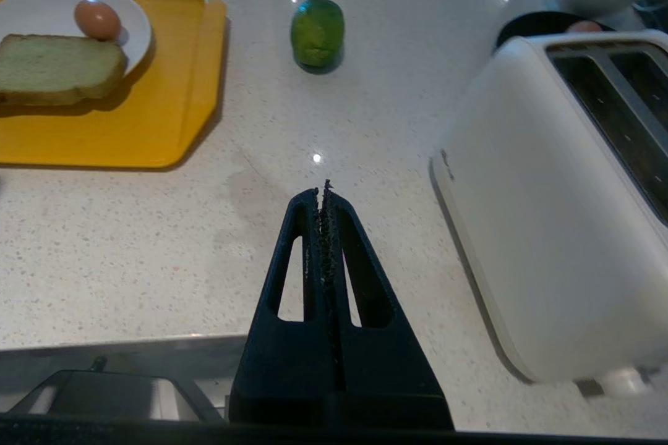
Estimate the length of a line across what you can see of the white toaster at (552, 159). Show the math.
Actual span ≈ 24.6 cm
Edges: (552, 34), (552, 381)
Span in pixels = 381 - 34 = 347 px
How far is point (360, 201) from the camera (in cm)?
40.4
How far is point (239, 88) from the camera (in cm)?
46.8
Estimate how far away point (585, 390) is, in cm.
32.8
